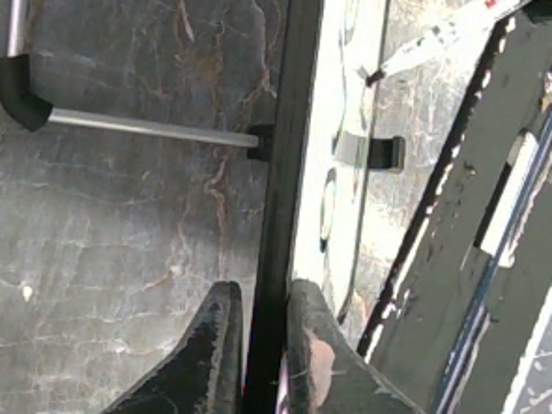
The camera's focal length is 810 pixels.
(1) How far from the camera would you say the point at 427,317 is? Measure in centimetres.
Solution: 40.6cm
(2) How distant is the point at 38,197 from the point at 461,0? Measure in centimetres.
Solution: 22.8cm
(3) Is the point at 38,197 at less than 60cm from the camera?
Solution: yes
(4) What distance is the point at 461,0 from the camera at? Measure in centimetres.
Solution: 39.0cm
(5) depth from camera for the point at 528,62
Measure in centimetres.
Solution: 42.8cm
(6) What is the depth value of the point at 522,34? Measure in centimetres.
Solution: 42.2cm
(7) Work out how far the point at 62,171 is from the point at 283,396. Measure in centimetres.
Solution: 20.1cm
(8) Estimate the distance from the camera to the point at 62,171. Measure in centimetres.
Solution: 27.7cm
